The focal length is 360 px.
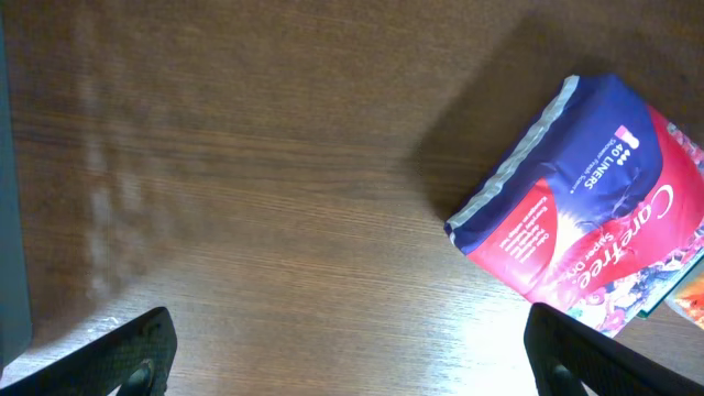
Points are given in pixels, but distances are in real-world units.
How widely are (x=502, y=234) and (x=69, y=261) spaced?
310 mm

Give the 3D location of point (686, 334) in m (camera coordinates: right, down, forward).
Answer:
(0.279, 0.114, 0.296)

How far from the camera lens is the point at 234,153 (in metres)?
0.252

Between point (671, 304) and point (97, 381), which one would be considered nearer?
point (97, 381)

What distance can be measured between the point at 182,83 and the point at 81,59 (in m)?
0.067

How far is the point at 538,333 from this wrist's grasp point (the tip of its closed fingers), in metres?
0.048

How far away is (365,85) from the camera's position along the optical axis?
0.799 ft

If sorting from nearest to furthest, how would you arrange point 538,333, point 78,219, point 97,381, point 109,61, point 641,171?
point 97,381
point 538,333
point 641,171
point 109,61
point 78,219

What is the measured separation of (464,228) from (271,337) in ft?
0.581

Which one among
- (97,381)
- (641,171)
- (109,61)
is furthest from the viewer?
(109,61)

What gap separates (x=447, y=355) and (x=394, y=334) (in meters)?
0.049

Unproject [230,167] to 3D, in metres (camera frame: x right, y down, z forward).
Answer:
(-0.087, -0.022, 0.255)

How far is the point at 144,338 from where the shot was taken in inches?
3.21

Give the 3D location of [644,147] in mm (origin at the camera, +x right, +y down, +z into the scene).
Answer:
(166, -29, 201)

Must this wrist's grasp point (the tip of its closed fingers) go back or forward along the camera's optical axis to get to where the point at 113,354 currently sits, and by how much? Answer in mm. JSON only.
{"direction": "back", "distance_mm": 24}

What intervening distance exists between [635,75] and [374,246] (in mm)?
219

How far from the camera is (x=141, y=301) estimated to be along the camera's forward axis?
0.277m

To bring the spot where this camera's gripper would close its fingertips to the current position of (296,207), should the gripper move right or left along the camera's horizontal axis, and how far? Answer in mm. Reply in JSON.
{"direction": "left", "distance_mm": 41}

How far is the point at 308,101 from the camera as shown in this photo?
9.66 inches

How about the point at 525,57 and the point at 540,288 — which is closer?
the point at 540,288

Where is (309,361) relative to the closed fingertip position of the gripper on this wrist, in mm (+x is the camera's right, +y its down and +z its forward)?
(-35, 100, 198)

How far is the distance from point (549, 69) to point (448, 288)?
0.572 feet

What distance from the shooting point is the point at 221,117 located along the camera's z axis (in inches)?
9.69

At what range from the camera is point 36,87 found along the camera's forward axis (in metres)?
0.239

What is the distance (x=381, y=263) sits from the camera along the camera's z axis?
274 millimetres

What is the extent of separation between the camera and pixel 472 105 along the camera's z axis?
0.248m
